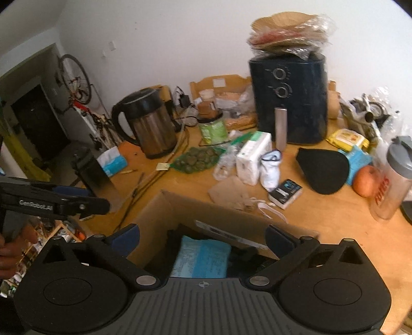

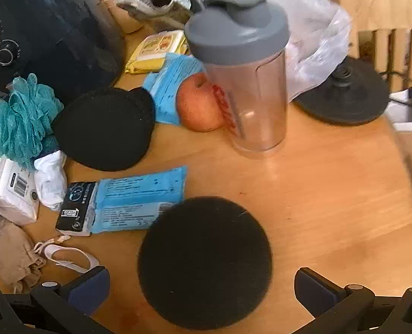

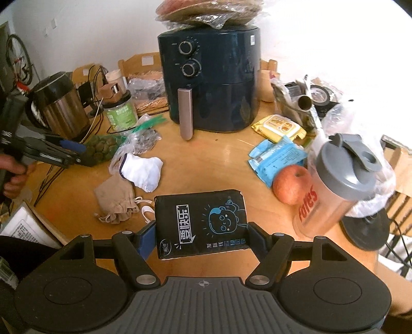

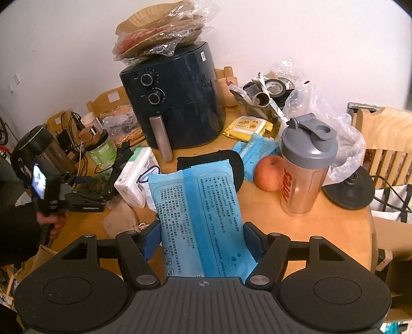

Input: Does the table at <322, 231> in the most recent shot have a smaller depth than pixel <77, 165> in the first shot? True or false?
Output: true
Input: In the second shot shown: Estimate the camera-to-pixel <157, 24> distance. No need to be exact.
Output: 48 cm
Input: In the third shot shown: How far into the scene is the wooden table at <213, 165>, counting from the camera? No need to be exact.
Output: 45 cm
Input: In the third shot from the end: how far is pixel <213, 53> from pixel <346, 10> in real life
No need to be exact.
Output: 29 cm
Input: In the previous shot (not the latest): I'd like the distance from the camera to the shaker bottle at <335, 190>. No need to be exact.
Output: 19 cm
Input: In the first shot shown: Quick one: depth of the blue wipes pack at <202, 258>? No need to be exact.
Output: 27 cm
